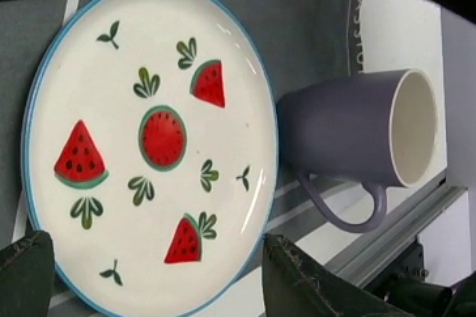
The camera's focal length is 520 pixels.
How far is the fingertip position from the plate at (x=152, y=143)?
Answer:
Looks like 173 mm.
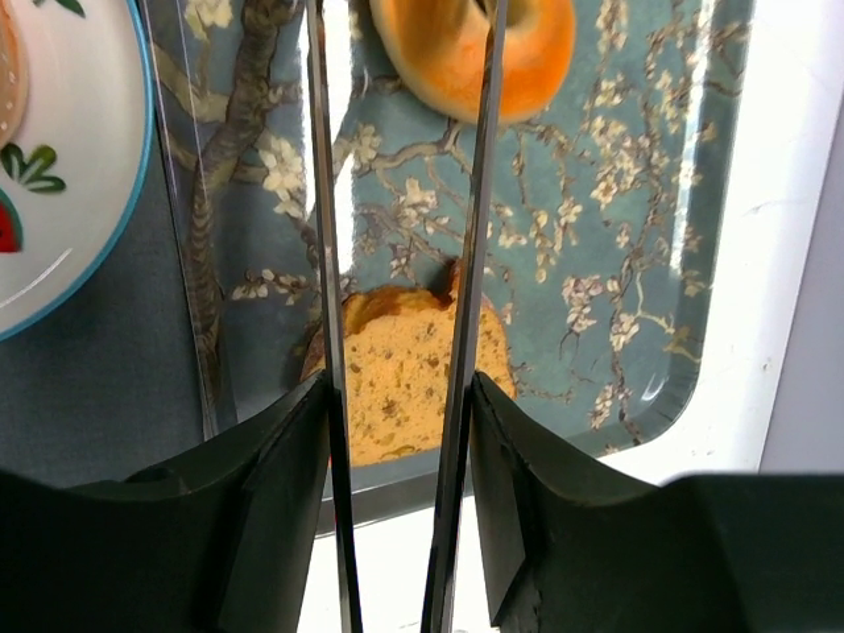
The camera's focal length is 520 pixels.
How far is the fingertip position from the round bun at (x=468, y=60)?
Answer:
Looks like 138 mm.
